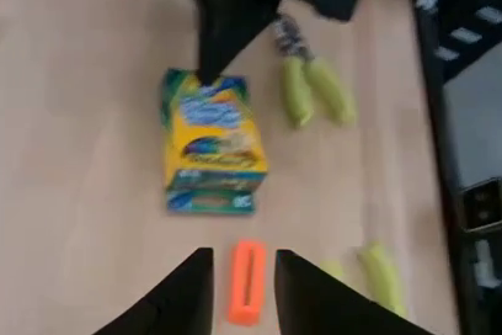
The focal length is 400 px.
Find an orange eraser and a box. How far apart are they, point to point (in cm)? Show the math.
Orange eraser: pixel (246, 302), depth ≈ 27.9 cm
Box: pixel (214, 153), depth ≈ 28.4 cm
Difference in the image plane ≈ 10.7 cm
Depth difference = 28.4 − 27.9 = 0.5 cm
Straight-line distance = √(difference in the image plane² + depth difference²) = √(10.7² + 0.5²) = 10.7 cm
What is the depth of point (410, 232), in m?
0.36
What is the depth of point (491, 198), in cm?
35.2
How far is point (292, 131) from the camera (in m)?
0.37
